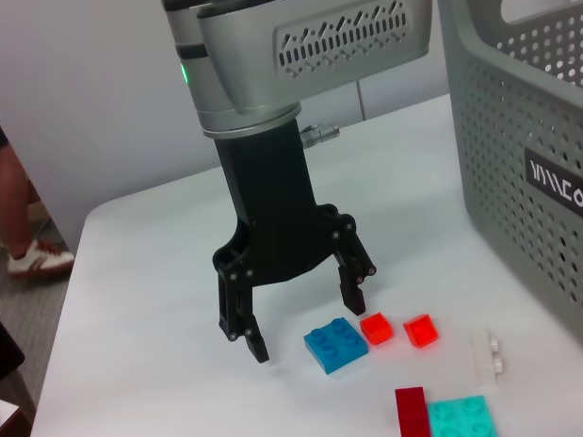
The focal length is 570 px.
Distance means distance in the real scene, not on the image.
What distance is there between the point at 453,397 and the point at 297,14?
225mm

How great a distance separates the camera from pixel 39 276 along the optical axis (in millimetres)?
2097

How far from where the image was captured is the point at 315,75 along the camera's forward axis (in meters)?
0.266

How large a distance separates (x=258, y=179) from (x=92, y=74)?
393 mm

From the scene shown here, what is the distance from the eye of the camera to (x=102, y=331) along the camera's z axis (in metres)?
0.467

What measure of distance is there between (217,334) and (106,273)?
16.8 centimetres

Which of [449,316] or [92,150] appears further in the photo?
[92,150]

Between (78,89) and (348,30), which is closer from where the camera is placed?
(348,30)

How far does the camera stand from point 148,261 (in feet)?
1.763

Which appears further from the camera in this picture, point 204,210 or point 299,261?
point 204,210

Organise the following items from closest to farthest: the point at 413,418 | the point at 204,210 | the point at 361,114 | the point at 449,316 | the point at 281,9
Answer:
the point at 281,9 → the point at 413,418 → the point at 449,316 → the point at 204,210 → the point at 361,114

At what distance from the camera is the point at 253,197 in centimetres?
31.2

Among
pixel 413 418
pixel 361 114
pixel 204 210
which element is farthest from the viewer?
pixel 361 114

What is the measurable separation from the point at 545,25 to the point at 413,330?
25.7 cm

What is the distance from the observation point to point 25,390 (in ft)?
2.497

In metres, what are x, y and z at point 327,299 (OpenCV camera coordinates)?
(0.027, 0.061, 0.425)

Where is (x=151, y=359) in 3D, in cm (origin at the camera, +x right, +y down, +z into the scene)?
(-10.3, 10.4, 42.2)

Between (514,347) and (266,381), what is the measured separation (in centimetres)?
15.6

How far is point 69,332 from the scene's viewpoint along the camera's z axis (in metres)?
0.476

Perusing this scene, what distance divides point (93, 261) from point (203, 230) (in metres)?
0.113

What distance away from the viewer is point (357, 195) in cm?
53.9

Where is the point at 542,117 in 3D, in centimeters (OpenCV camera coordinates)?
(12.5, -5.0, 28.5)

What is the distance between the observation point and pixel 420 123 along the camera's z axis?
0.629 meters
